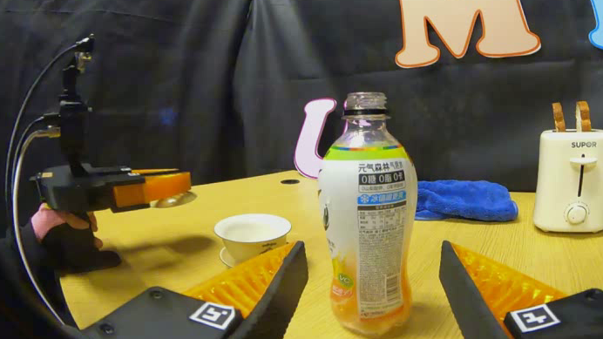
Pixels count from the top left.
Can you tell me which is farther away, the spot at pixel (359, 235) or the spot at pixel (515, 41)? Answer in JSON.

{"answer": "spot at pixel (515, 41)"}

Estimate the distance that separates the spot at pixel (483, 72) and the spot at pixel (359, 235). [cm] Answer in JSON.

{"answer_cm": 65.1}

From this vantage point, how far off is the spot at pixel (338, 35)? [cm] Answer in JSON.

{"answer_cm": 87.1}

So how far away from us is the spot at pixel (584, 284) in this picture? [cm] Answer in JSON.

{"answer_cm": 16.4}

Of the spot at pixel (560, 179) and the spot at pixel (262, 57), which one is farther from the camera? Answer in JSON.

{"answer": "spot at pixel (262, 57)"}

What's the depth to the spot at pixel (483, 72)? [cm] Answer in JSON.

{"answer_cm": 55.5}

